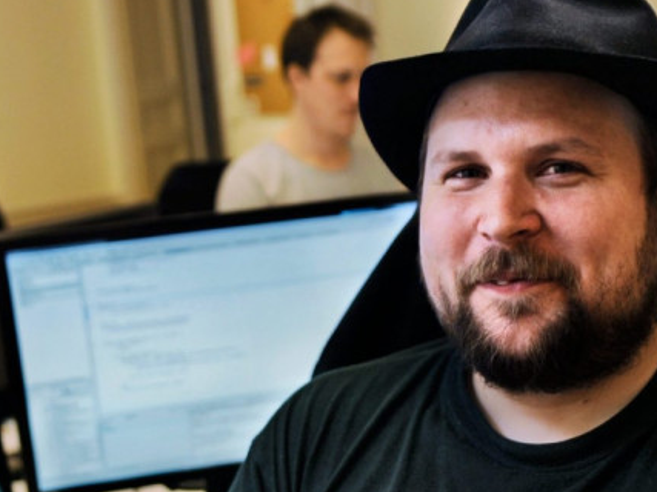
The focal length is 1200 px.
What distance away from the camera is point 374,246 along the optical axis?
1.67m

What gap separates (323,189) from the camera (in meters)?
3.08

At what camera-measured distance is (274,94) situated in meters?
6.47

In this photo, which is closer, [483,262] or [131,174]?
[483,262]

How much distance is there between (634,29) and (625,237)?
20cm

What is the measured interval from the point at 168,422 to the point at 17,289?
27cm

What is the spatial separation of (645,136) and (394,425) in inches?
15.2

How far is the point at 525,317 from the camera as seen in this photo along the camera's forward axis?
1.12 metres

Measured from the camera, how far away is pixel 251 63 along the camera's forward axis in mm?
6619

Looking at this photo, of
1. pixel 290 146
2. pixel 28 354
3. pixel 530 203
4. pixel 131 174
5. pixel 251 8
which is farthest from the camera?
pixel 131 174

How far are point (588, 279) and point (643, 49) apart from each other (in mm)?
228

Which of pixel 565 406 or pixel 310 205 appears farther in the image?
pixel 310 205

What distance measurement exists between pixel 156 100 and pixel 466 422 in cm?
712

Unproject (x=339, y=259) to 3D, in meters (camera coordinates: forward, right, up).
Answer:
(1.66, 0.01, -0.02)

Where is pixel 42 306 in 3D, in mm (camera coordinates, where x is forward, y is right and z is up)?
(1568, -377, -80)

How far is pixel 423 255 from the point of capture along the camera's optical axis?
1.22 metres

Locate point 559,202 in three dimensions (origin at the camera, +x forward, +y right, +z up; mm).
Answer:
(1106, 210, 40)

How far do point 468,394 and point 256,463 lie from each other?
0.24 meters

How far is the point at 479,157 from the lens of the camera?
45.3 inches

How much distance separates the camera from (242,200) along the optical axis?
295 cm

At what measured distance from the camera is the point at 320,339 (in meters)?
1.66

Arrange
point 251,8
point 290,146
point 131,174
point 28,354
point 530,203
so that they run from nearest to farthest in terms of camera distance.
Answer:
1. point 530,203
2. point 28,354
3. point 290,146
4. point 251,8
5. point 131,174

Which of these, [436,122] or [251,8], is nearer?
[436,122]
